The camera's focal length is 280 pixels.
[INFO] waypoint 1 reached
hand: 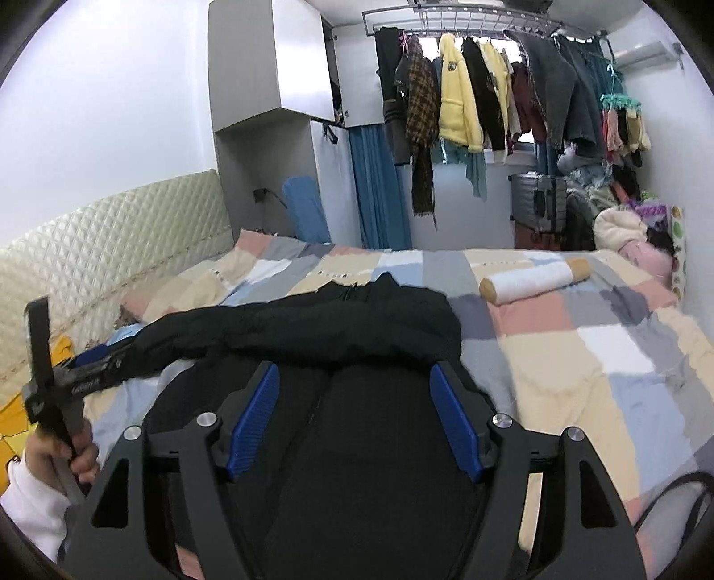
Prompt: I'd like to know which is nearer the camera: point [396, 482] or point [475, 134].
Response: point [396, 482]

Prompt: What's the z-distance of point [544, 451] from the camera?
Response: approx. 0.059 meters

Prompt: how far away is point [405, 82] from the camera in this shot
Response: approx. 1.118 meters

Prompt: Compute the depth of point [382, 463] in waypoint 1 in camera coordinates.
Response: approx. 0.267 meters

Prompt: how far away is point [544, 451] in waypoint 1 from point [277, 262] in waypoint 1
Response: approx. 1.169 meters

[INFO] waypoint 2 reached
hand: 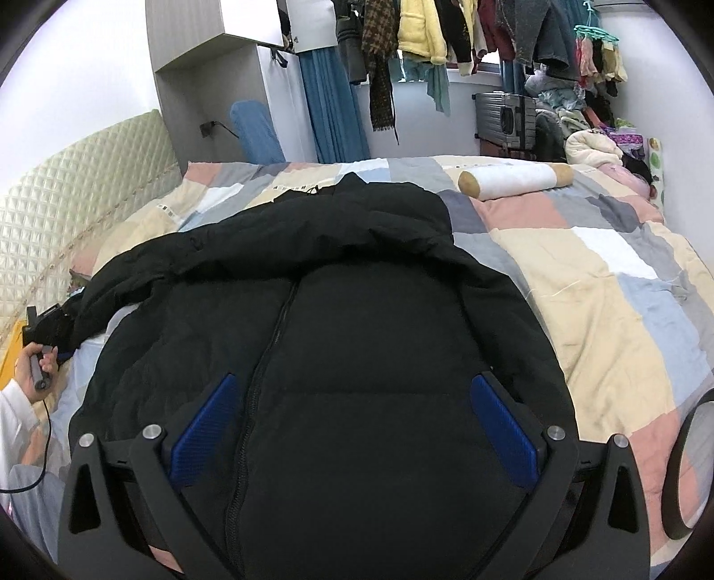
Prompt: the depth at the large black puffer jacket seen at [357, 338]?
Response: approx. 0.251 meters

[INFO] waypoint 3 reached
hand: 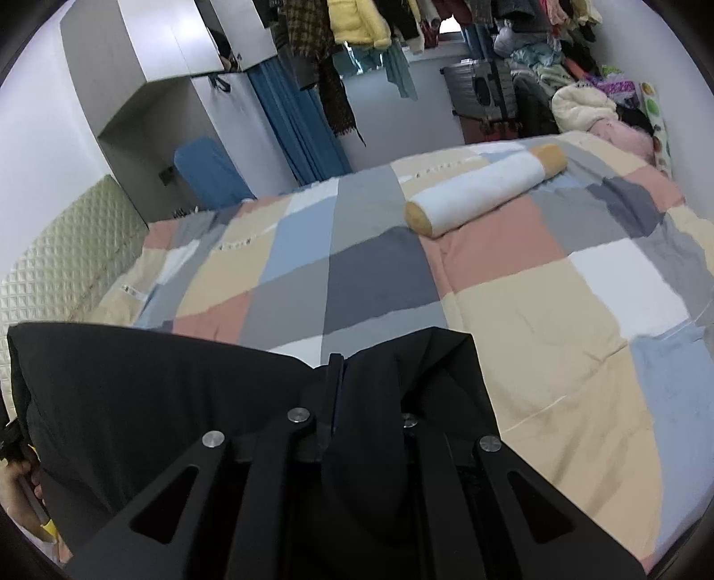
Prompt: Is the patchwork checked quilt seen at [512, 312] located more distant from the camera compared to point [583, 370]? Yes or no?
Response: yes

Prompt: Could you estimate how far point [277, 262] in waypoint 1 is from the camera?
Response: approx. 1.147 meters

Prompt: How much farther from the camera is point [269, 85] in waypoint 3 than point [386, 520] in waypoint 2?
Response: 1.399 meters

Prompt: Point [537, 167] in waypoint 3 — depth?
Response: approx. 0.413 meters

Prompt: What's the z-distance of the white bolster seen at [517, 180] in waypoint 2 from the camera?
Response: approx. 0.524 meters

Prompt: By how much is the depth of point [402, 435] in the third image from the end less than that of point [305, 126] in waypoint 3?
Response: 1.454 meters

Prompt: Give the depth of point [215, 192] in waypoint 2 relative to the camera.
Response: approx. 0.902 meters

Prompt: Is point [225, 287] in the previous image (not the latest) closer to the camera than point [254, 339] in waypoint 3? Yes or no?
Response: yes

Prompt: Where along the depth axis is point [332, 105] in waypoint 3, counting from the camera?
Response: approx. 1.112 meters

